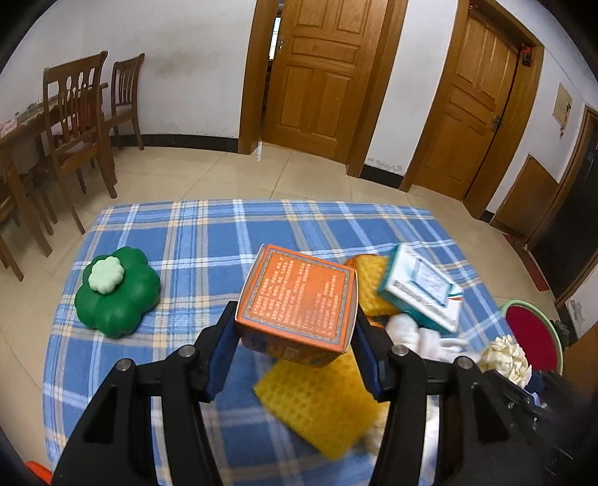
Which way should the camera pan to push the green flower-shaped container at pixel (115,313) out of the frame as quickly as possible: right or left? Right
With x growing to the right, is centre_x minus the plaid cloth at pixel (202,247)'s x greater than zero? Yes
